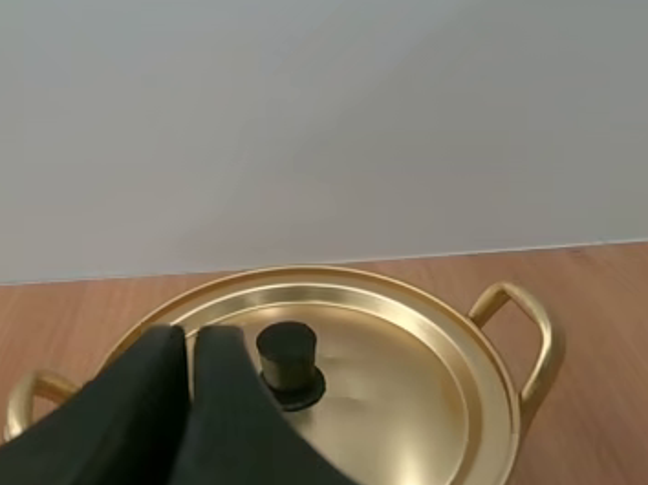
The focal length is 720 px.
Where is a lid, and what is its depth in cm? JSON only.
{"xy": [381, 376], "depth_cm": 28.5}
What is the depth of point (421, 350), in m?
0.303
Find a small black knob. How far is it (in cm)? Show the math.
Location: (291, 377)
Edges: (282, 323), (299, 409)
Apparent span = sqrt((299 - 282)^2 + (409 - 323)^2) = 88 px
Actual span ≈ 3.3 cm
Distance = focal length * actual span / apparent span = 720 * 3.3 / 88 = 27.0 cm
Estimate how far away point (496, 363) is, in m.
0.281
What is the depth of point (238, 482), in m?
0.066
